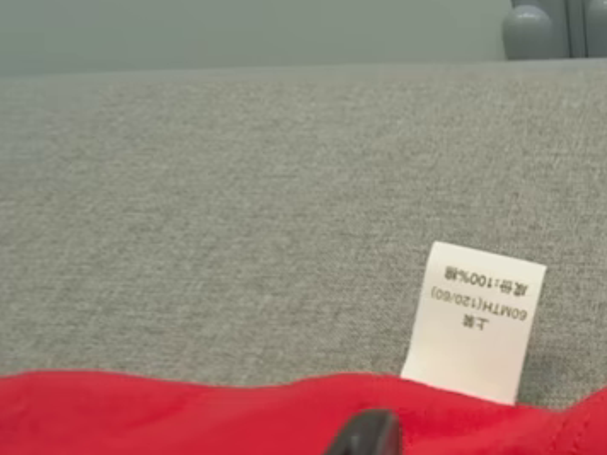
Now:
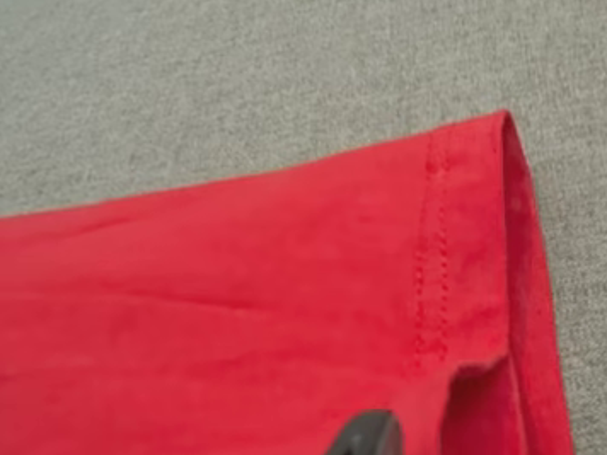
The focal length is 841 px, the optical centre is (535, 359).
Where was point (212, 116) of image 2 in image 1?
out of view
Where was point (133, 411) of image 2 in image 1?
out of view
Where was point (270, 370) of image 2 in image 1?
out of view
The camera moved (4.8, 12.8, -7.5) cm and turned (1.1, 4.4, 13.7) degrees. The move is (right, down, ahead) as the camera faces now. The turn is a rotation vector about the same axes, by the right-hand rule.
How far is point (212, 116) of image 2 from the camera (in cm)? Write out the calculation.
Same point in image 1: out of view, so can't triangulate
Depth by eye ≈ 23.1 cm
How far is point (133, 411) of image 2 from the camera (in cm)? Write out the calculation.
Same point in image 1: out of view, so can't triangulate
Depth by eye ≈ 14.8 cm
